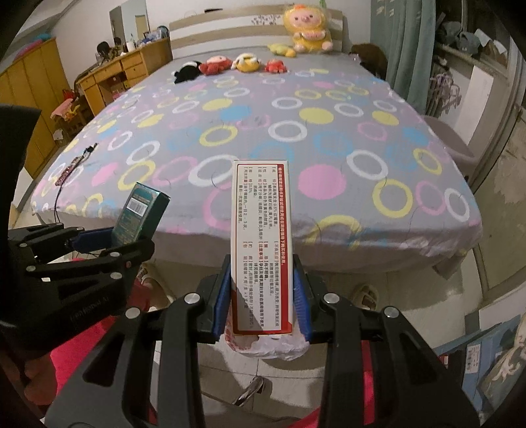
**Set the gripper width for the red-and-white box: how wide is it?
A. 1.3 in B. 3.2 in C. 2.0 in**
A

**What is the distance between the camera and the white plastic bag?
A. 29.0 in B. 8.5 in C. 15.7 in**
C

